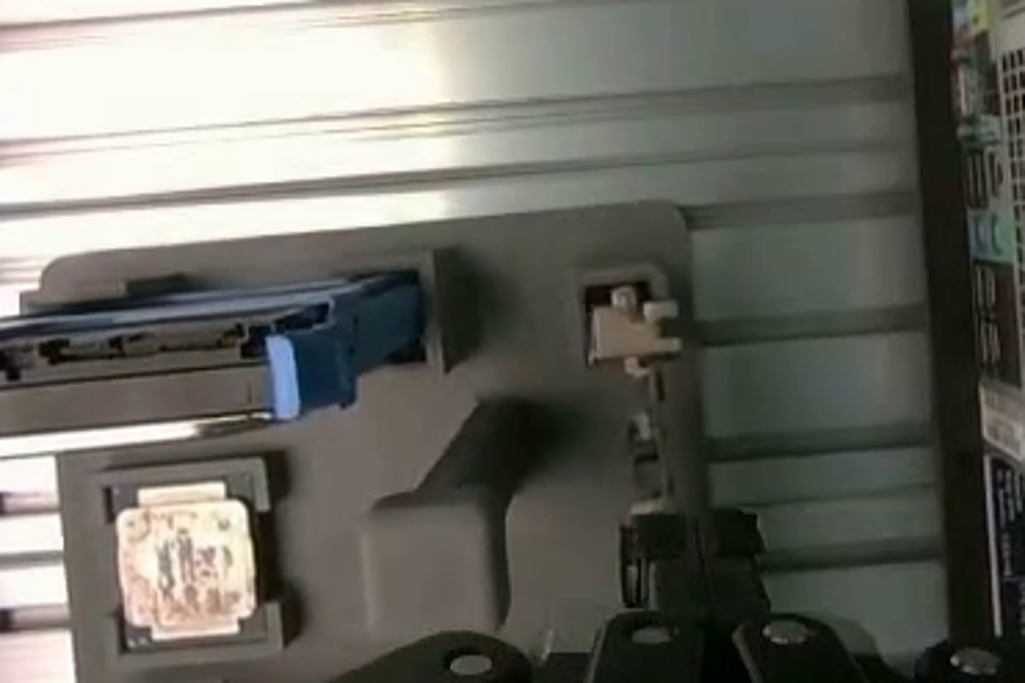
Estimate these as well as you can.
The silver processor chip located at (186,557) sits 34.5 cm from the camera.
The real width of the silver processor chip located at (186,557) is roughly 4.4 cm.
